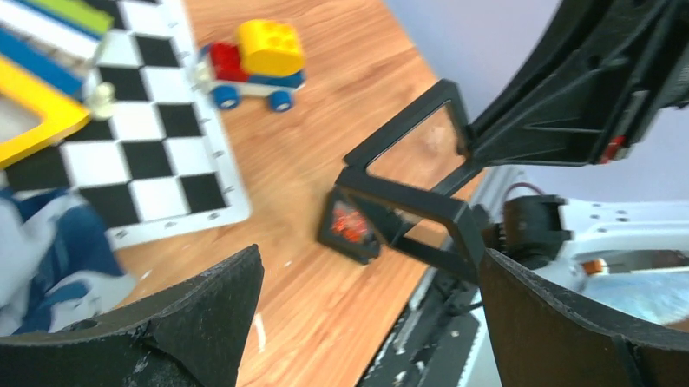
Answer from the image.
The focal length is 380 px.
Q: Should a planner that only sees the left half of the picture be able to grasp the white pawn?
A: Yes
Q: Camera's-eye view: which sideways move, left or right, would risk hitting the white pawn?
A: Left
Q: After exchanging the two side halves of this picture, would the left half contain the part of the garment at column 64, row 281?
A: No
